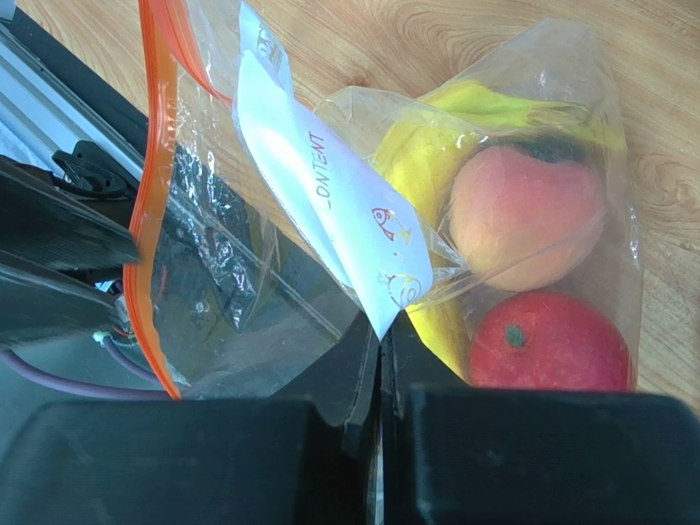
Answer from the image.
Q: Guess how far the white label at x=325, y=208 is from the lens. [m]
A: 0.113 meters
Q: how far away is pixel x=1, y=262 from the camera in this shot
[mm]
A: 122 millimeters
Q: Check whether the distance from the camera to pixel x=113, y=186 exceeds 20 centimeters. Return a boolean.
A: true
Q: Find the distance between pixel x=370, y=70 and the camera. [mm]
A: 302 millimeters
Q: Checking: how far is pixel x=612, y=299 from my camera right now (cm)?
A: 24.9 centimeters
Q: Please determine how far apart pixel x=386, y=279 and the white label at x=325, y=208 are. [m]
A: 0.023 meters
